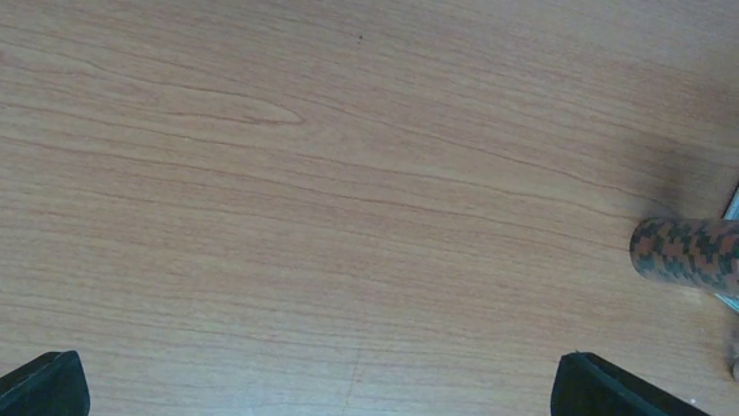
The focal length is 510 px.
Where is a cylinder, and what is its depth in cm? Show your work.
Location: (684, 251)
Endpoints: (683, 284), (685, 219)
Size in the image = √((685 − 683)² + (284 − 219)²) = 65 px
Real size ≈ 3.7 cm
Distance = focal length × real size ÷ size in the image = 510 × 3.7 ÷ 65 = 29.0 cm
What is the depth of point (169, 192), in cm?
25.3
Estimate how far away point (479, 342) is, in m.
0.289
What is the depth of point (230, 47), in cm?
26.1
